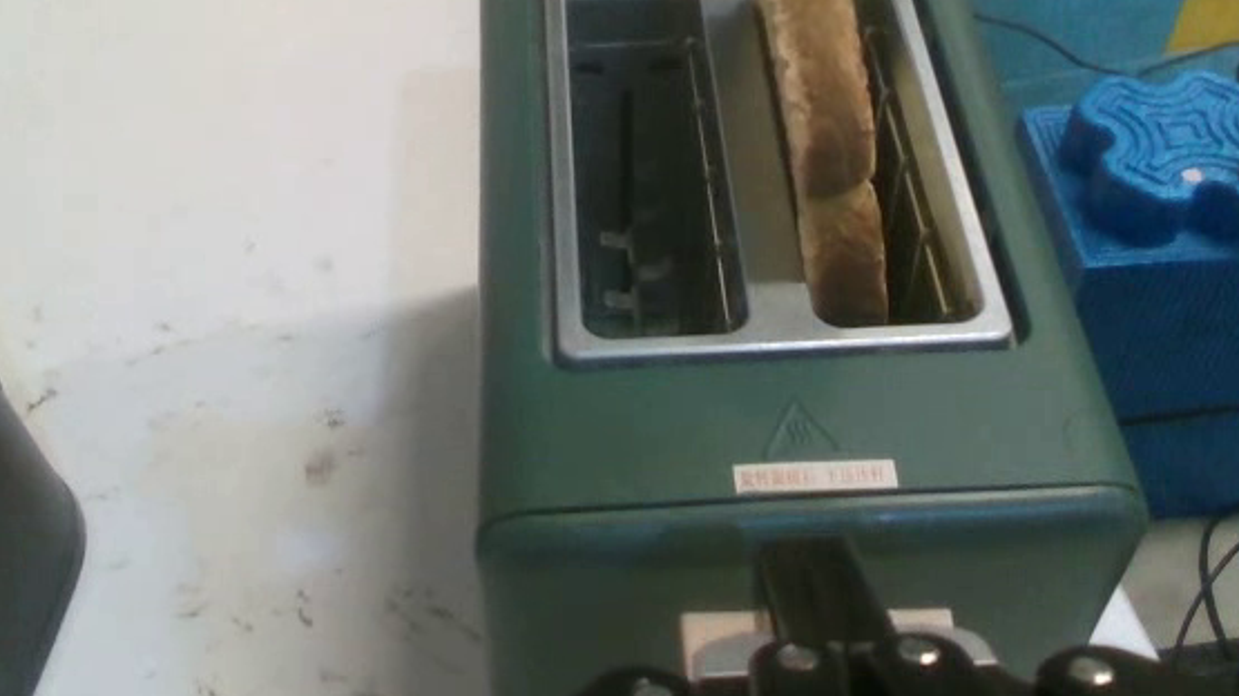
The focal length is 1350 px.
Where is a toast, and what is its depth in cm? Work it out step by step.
Location: (827, 101)
Edges: (779, 106), (867, 90)
Apparent span = √((867 - 779)² + (106 - 90)²) = 89 px
True span ≈ 1.7 cm
Depth = focal length · true span / apparent span = 1350 · 1.7 / 89 = 25.8 cm
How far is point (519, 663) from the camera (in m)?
0.28
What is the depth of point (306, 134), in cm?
56.0
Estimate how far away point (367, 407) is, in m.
0.47
